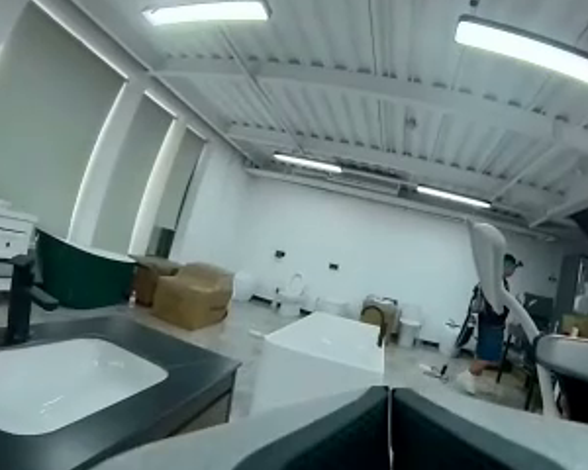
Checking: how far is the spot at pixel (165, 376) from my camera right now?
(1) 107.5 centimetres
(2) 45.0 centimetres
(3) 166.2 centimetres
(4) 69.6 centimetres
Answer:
(4) 69.6 centimetres
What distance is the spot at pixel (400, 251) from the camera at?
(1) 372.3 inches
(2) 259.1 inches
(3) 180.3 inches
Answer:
(3) 180.3 inches
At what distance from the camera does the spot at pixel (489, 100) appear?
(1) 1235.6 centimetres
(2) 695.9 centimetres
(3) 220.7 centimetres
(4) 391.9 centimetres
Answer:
(3) 220.7 centimetres
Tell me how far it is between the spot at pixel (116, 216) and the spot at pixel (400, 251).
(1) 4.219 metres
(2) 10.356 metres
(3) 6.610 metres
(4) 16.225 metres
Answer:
(1) 4.219 metres
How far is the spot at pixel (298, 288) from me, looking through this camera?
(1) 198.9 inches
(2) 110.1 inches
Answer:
(1) 198.9 inches
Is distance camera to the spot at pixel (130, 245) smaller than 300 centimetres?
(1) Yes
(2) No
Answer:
(2) No
